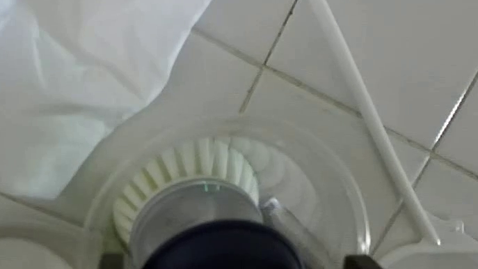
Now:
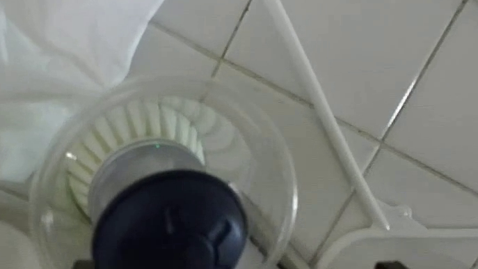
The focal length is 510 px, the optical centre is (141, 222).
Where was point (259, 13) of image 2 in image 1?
[304, 16]
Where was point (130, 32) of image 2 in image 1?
[171, 38]
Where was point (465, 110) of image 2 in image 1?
out of view
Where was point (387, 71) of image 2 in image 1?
[439, 77]
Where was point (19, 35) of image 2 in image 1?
[53, 44]
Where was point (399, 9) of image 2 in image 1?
[452, 10]
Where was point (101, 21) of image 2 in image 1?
[140, 27]
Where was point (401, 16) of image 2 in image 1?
[455, 18]
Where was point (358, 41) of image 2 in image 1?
[409, 45]
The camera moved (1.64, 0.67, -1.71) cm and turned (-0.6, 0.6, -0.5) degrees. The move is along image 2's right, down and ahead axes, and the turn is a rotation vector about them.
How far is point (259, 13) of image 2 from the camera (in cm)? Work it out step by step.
Match in image 1: (304, 16)
Lens distortion: small
Without the rotation = (304, 16) rotated by (0.6, -0.6, 0.5) degrees = (301, 12)
Shift in x = 301 - 259 = 42 px
Pixels from centre = 301 - 141 = 160 px
Depth = (focal length · move right - pixels from centre · move ahead) / shift = (510 · 1.64 - 160 · (-1.71)) / 42 = (836.4 - (-273.6)) / 42 = 1110 / 42 = 26.4 cm
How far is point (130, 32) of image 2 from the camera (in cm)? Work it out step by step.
Match in image 1: (171, 38)
Lens distortion: small
Without the rotation = (171, 38) rotated by (0.6, -0.6, 0.5) degrees = (167, 32)
Shift in x = 167 - 130 = 37 px
Pixels from centre = 167 - 141 = 26 px
Depth = (focal length · move right - pixels from centre · move ahead) / shift = (510 · 1.64 - 26 · (-1.71)) / 37 = (836.4 - (-44.46)) / 37 = 880.86 / 37 = 23.8 cm
